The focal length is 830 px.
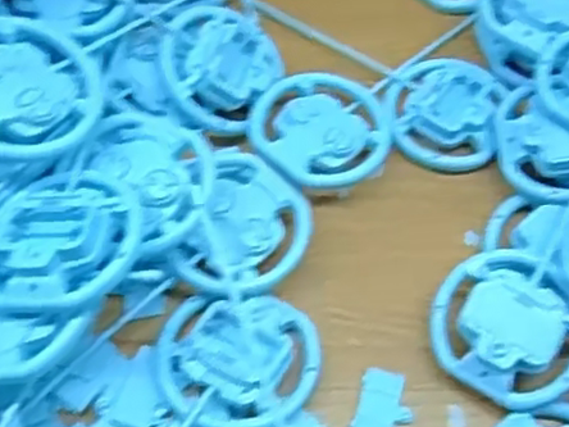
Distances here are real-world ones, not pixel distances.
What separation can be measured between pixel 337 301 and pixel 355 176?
98 millimetres

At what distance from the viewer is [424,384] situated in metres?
0.564

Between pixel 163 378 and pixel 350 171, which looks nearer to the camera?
pixel 163 378

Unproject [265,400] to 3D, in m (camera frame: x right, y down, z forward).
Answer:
(-0.011, 0.119, 0.538)

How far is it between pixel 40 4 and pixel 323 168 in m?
0.250

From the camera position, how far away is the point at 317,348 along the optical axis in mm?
568

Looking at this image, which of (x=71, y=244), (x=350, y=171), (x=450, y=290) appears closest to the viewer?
(x=71, y=244)

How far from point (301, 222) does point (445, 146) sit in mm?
139

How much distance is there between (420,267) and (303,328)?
10.7 centimetres

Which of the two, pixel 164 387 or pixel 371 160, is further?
pixel 371 160

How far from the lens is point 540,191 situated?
24.01 inches

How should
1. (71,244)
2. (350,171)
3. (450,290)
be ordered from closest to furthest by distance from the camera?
(71,244) < (450,290) < (350,171)

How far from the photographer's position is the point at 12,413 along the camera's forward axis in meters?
0.531

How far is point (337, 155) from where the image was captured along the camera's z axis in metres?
0.629

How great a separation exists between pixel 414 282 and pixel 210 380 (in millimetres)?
165

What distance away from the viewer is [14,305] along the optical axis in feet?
1.676

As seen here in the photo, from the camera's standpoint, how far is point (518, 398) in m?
0.537

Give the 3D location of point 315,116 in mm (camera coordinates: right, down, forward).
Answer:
(25, -76, 643)

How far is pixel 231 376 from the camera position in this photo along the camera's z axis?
54.5 cm

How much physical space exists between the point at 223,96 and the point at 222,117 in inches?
0.66

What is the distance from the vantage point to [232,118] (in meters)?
0.659

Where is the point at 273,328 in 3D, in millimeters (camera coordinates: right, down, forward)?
(-7, 77, 564)

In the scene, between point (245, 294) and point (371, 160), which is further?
point (371, 160)
